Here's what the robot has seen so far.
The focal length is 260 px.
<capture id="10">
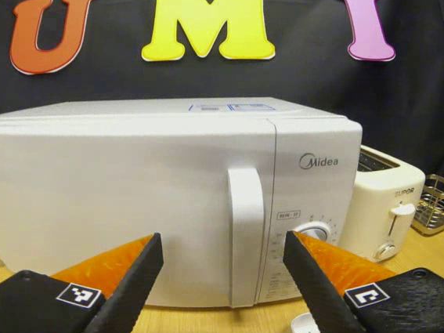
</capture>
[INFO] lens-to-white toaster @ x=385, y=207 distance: 9.7 in
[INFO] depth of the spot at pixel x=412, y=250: 11.9 in
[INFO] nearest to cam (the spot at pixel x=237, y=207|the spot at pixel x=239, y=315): The spot at pixel x=237, y=207
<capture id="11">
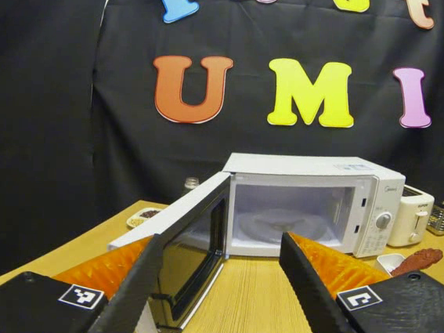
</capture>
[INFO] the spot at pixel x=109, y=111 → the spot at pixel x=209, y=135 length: 16.8 in
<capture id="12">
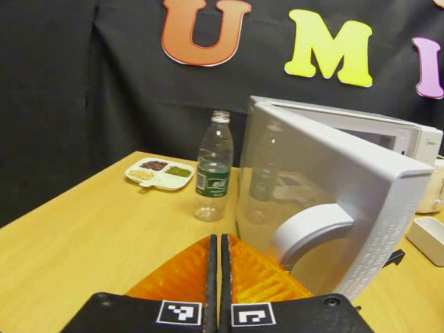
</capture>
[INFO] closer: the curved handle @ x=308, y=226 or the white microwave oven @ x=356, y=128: The curved handle
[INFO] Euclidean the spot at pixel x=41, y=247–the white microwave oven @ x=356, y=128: 21.3 in
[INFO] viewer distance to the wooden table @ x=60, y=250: 11.3 in
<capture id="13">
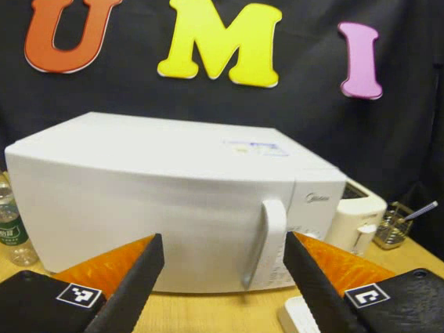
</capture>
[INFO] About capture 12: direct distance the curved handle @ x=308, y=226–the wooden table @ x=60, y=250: 13.2 in
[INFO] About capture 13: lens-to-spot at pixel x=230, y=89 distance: 26.8 in
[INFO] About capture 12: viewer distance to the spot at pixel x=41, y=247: 10.9 in
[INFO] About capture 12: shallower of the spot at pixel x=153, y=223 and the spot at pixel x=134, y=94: The spot at pixel x=153, y=223
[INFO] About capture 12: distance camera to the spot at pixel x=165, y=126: 32.9 in
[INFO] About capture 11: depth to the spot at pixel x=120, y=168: 38.2 in
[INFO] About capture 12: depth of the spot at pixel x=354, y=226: 4.8 in
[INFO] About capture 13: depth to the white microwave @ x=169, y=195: 9.5 in
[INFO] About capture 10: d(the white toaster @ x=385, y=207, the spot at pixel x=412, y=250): 6.6 in
